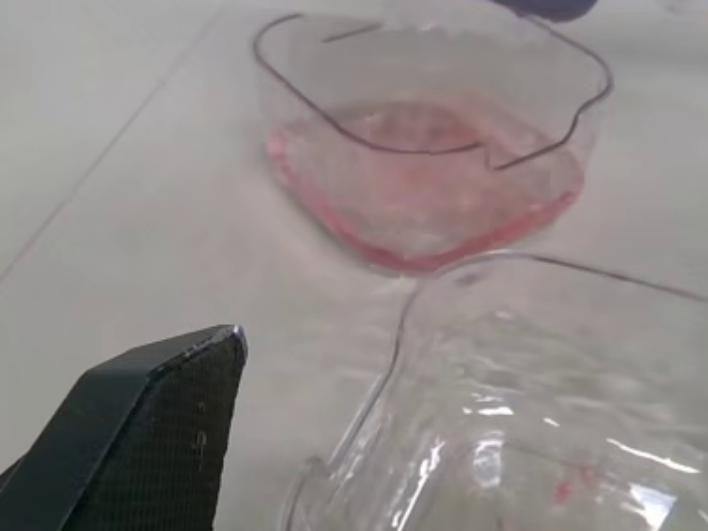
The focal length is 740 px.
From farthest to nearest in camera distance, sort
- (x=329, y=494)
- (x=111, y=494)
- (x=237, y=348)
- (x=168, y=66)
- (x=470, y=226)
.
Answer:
1. (x=168, y=66)
2. (x=470, y=226)
3. (x=329, y=494)
4. (x=237, y=348)
5. (x=111, y=494)

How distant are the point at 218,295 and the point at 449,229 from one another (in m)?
0.108

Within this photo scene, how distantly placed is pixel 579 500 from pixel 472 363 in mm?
73

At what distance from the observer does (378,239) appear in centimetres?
33.5

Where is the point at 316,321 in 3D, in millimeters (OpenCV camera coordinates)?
(-16, 25, 325)

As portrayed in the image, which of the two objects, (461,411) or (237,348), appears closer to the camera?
(237,348)

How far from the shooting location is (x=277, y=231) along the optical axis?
37.3 centimetres

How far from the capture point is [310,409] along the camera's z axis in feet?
0.942

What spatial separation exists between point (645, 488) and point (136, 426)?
24.2 cm

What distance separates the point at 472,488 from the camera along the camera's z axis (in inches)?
10.36

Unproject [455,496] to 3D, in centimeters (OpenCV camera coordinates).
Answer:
(3.7, 8.3, 26.1)

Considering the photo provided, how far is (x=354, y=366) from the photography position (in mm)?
305

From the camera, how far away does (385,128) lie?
437mm

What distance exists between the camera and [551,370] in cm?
30.5

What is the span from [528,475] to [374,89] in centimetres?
27.5

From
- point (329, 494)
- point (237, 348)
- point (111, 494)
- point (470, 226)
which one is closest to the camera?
point (111, 494)

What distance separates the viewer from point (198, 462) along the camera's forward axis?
0.083 m

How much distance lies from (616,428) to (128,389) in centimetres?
25.0

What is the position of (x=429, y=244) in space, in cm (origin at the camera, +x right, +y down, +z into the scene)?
(3.5, -0.9, 33.9)

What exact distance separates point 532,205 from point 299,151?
116mm

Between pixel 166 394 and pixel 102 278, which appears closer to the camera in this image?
pixel 166 394

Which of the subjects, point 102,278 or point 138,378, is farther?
point 102,278

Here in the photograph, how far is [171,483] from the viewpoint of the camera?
0.076 metres
